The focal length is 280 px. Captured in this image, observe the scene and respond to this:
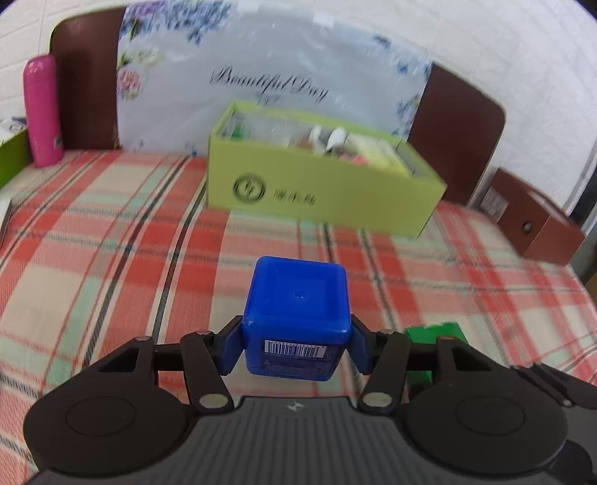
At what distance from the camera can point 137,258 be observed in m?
0.23

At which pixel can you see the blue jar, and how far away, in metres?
(296, 316), 0.125 metres

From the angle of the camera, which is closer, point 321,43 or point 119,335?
point 119,335

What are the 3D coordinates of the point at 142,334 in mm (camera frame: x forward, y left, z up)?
(184, 117, -63)

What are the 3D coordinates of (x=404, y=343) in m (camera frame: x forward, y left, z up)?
(0.093, -0.041, -0.034)

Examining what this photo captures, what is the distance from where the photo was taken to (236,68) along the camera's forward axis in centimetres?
32.8

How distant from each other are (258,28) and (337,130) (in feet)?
0.65

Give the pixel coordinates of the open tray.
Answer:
[320, 194]

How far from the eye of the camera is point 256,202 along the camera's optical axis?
12.05 inches

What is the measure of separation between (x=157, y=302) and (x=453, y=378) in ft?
0.71

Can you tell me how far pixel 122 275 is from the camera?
216 mm

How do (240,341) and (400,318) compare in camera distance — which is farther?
(400,318)

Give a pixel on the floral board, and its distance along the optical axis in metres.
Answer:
[276, 74], 0.341 metres

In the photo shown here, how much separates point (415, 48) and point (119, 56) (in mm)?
467

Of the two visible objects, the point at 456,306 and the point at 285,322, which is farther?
the point at 456,306

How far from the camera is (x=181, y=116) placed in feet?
1.21

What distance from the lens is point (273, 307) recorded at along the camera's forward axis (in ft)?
0.42

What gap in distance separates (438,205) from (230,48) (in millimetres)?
437

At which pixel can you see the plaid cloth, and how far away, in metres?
(112,243), 0.237 metres

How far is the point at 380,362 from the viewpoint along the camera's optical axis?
0.262 ft

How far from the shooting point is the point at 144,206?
0.28 m
